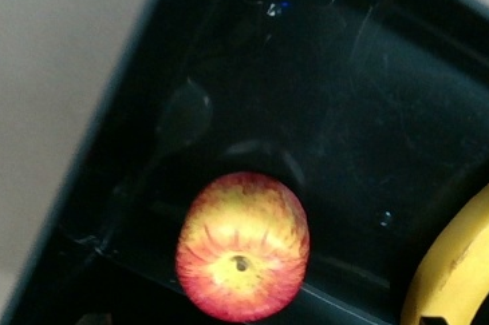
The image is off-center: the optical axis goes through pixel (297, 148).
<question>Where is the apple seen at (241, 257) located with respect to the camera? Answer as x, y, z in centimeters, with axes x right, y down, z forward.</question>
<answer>(-2.7, 5.4, 25.6)</answer>
